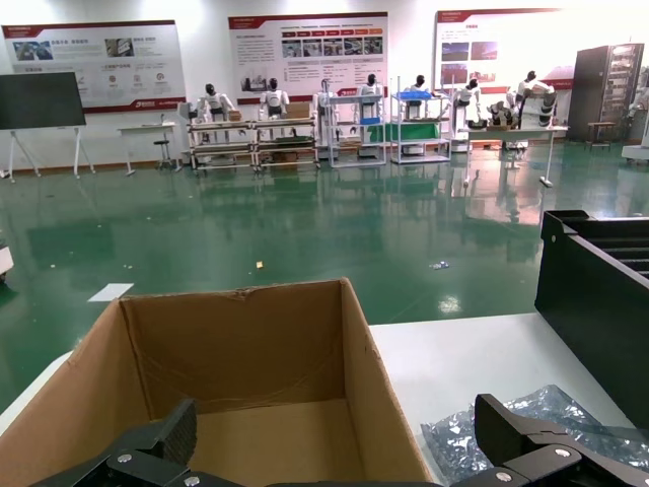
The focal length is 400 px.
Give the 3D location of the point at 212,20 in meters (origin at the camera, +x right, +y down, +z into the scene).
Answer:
(-1.681, -3.393, 6.067)

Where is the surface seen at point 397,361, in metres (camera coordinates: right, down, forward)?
(0.101, 0.162, 0.535)

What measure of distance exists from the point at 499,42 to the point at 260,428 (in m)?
7.330

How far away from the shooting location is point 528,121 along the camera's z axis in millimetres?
4083

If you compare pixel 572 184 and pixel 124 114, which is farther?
pixel 124 114

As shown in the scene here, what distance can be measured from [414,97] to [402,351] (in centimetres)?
599.0

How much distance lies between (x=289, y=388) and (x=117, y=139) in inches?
278.26

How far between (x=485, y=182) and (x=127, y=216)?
13.818 feet

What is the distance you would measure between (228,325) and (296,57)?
21.757 ft

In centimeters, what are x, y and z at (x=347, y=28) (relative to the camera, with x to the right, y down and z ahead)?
(40.2, -334.8, 623.0)

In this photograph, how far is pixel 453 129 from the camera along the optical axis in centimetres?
591.2

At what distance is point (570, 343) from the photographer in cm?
53.7

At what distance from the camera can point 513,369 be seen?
50.8 cm

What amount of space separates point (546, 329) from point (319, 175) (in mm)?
5278

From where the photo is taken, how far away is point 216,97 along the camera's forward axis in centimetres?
611.8

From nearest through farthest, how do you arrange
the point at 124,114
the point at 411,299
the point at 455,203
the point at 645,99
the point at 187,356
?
the point at 187,356 → the point at 411,299 → the point at 455,203 → the point at 645,99 → the point at 124,114

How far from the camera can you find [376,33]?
626.4 centimetres

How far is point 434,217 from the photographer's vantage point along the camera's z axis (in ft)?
12.549

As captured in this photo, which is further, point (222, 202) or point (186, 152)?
point (186, 152)

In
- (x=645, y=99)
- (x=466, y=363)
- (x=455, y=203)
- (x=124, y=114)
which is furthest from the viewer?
(x=124, y=114)

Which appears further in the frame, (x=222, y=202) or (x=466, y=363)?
(x=222, y=202)

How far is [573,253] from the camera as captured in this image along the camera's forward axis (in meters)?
0.519

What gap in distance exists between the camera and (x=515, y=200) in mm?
4198
